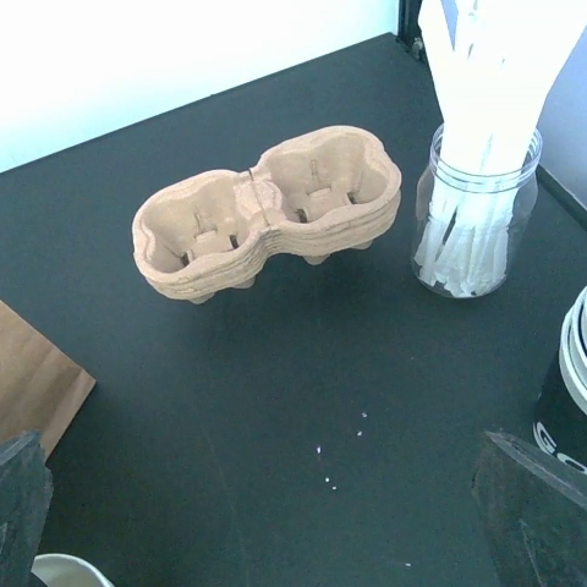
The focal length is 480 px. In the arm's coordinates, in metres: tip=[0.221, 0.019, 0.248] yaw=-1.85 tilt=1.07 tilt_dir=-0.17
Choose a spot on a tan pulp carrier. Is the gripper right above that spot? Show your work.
Tan pulp carrier: at (264, 214)
Where the gripper would land: (334, 574)
Error right in the picture ≈ -0.028 m
Error up in the picture ≈ 0.239 m
Picture right, in the arm's axes = (cos(yaw), sin(yaw)) = (cos(-1.85), sin(-1.85)) = (-0.276, -0.961)
Picture up, in the arm's axes = (-sin(yaw), cos(yaw)) = (0.961, -0.276)
Move = error right × picture right + error up × picture up = -0.028 × (-0.276, -0.961) + 0.239 × (0.961, -0.276) = (0.237, -0.039) m
Goal = tip + move = (0.221, 0.019) + (0.237, -0.039) = (0.458, -0.020) m
Length of the move = √(0.237² + (-0.039)²) = 0.240 m
Lined up (within 0.02 m)? 0.240 ≥ 0.02, so no
